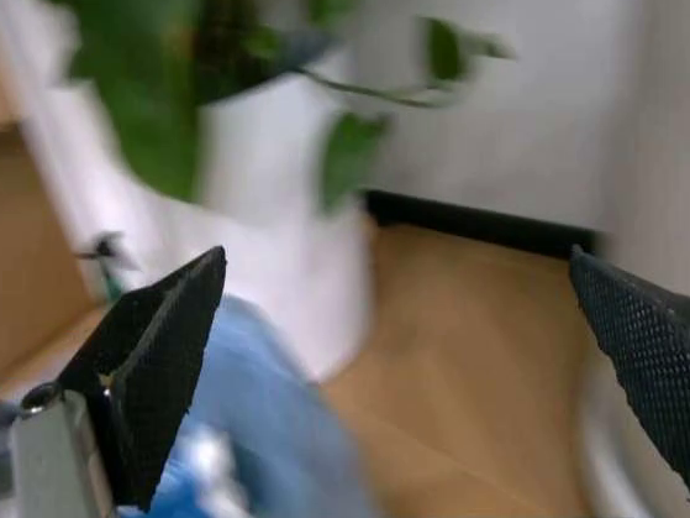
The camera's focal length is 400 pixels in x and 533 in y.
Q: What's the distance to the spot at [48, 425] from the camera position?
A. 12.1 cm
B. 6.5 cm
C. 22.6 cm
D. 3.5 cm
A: B
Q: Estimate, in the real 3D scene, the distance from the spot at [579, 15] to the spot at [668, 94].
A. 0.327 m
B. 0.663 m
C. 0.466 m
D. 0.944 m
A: C
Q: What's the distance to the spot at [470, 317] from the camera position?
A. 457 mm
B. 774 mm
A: B
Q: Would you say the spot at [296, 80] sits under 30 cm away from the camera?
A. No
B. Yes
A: A
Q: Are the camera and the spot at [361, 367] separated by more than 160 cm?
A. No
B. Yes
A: A
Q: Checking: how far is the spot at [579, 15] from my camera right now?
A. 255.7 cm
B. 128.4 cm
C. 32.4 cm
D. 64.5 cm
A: D
